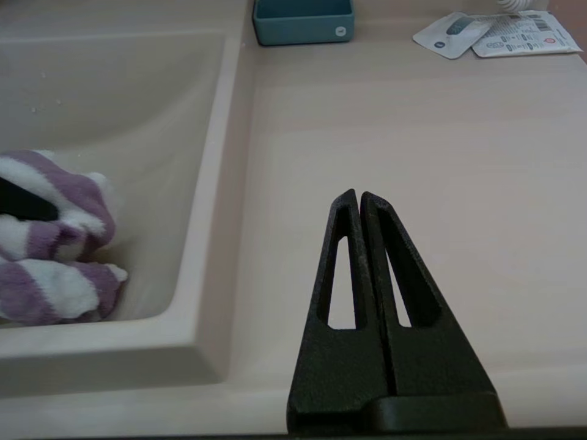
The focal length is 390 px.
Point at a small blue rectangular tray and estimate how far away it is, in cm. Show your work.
Position in the image: (292, 22)
Endpoints: (254, 22), (353, 22)
Apparent size = 353 - 254 = 99 px
Physical size ≈ 11.4 cm
Distance from the camera = focal length × physical size / apparent size = 390 × 11.4 / 99 = 44.9 cm
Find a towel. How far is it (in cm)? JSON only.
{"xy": [18, 277], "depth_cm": 22.2}
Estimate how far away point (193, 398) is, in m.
0.236
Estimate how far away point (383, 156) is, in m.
0.358
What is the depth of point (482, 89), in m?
0.414
